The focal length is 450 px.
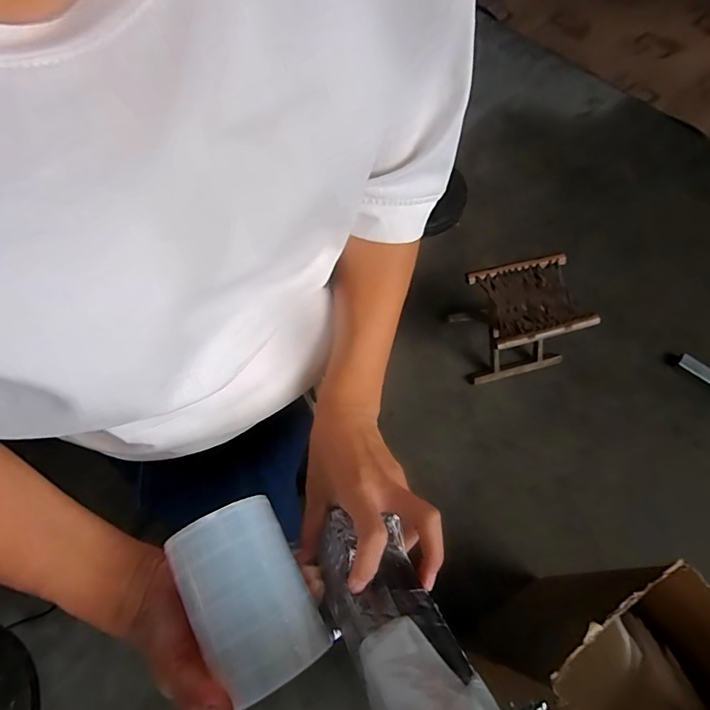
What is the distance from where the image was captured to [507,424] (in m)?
1.281

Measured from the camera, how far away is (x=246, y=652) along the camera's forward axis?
0.838 ft

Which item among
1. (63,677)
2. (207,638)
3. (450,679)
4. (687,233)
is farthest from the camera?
(687,233)

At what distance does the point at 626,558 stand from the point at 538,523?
0.230 metres

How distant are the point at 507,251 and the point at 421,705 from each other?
66.22 inches

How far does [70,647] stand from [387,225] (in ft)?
4.170

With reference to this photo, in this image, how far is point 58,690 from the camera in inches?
40.12

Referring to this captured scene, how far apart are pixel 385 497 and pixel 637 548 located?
115.4 cm

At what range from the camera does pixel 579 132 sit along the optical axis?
6.225 ft

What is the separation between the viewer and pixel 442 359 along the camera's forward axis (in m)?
1.420

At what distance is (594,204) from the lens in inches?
68.16

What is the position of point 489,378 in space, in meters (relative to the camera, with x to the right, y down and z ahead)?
(0.417, 0.074, 1.365)

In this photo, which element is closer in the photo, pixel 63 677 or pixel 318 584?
pixel 318 584

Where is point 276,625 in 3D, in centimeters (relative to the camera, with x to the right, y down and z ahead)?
(-4.5, 16.0, 26.5)

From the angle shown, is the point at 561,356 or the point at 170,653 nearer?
the point at 170,653

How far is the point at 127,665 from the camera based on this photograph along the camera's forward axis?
1074mm

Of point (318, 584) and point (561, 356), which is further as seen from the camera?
point (561, 356)

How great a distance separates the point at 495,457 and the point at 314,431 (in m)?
0.994

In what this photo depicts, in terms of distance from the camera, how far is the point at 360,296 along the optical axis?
35.3 centimetres

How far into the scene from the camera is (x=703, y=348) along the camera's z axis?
4.500ft

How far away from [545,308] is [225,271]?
3.703 ft

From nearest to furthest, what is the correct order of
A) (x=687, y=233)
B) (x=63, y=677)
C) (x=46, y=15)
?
(x=46, y=15)
(x=63, y=677)
(x=687, y=233)

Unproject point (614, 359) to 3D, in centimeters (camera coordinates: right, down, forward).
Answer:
(83.7, 1.5, 141.3)
